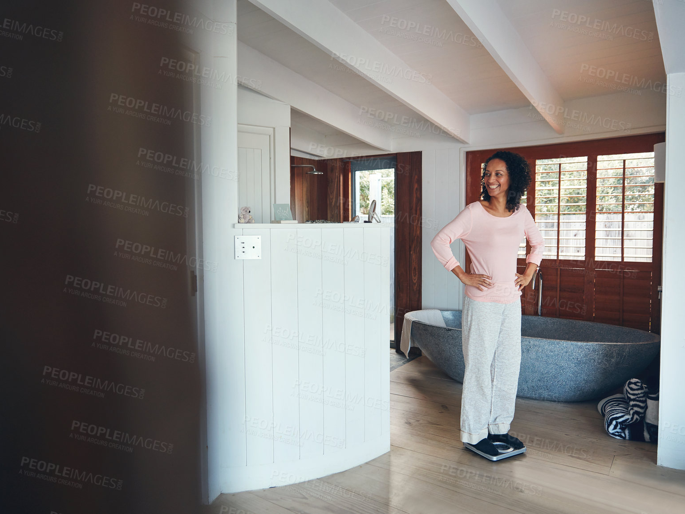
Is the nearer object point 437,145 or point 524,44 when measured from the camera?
point 524,44

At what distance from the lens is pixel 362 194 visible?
4568 mm

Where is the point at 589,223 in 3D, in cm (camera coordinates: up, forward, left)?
(25, 354, -184)

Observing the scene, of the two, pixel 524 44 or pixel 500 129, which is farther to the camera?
pixel 500 129

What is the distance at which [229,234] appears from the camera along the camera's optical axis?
1725 millimetres

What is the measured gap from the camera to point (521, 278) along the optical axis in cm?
219

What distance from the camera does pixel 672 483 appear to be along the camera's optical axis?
1.91 metres

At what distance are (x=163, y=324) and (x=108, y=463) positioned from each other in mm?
71

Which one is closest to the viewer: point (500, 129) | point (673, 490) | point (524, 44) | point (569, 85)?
point (673, 490)

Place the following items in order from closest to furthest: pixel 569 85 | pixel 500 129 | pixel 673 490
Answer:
pixel 673 490, pixel 569 85, pixel 500 129

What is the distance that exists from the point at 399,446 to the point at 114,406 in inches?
87.6

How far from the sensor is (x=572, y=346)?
2.69m

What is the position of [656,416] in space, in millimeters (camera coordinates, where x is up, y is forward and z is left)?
(-754, 2254, -1488)

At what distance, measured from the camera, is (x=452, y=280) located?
4.08 meters

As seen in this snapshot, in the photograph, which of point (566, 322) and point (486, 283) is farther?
point (566, 322)

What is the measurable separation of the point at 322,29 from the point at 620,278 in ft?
9.17

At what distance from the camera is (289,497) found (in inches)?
69.7

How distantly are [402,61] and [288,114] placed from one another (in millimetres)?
821

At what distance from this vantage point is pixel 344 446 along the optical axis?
6.54 feet

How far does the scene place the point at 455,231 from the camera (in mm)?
2143

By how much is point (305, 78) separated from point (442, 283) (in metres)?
2.08

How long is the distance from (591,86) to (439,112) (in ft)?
3.38

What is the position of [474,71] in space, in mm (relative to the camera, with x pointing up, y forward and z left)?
(1132, 2898, -809)
